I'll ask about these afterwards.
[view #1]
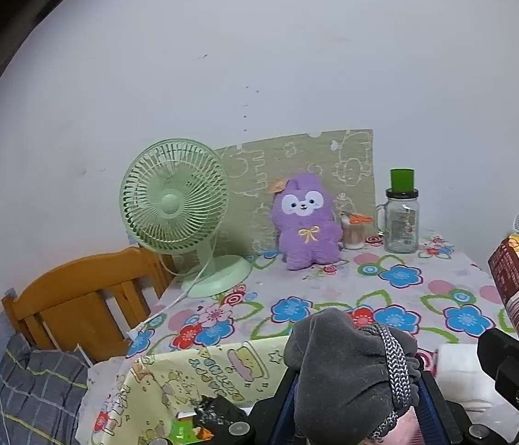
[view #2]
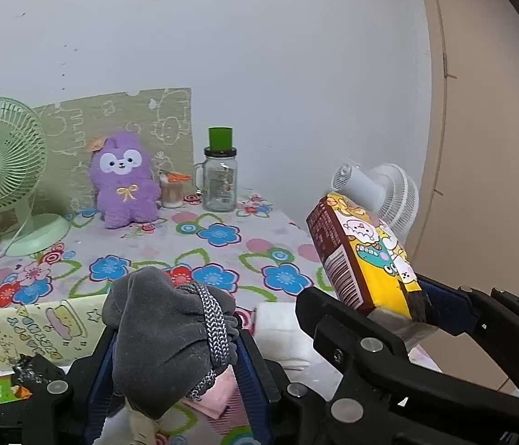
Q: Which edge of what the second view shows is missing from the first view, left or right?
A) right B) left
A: A
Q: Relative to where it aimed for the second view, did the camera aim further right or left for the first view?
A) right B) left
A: B
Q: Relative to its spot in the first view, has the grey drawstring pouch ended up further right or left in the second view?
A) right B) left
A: B
